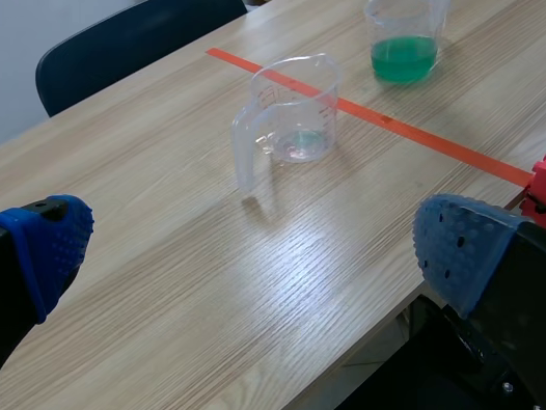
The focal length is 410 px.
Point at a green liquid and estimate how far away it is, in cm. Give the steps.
Location: (403, 59)
Opposite edges: (372, 59), (435, 59)
Size in pixels = 435 - 372 = 63 px
Real size ≈ 7.3 cm
Depth = focal length · real size / size in pixels = 410 · 7.3 / 63 = 47.5 cm
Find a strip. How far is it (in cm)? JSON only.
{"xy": [461, 153], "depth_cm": 39.6}
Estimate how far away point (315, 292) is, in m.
0.331
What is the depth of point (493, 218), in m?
0.083
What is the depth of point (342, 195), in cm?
39.8
